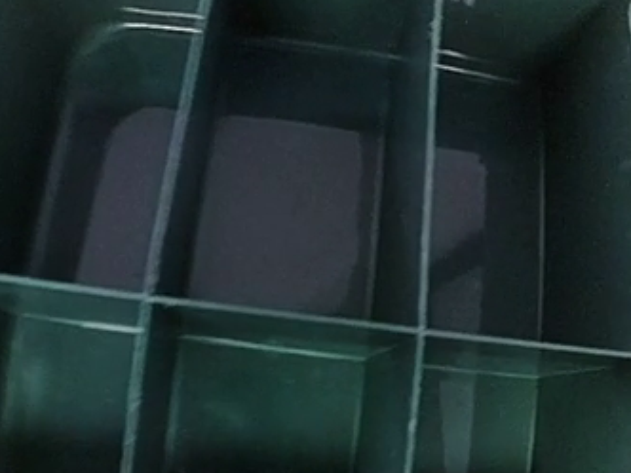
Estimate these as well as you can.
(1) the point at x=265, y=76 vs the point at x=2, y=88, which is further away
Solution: the point at x=265, y=76
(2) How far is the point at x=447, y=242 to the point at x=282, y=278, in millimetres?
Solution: 57 mm
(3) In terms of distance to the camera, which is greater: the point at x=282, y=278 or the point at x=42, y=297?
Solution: the point at x=282, y=278
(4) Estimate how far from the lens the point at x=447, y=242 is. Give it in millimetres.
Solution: 215 mm
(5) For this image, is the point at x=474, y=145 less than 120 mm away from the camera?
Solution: no
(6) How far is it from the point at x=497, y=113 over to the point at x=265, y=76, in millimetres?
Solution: 85 mm
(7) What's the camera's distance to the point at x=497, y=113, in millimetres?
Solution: 231 mm
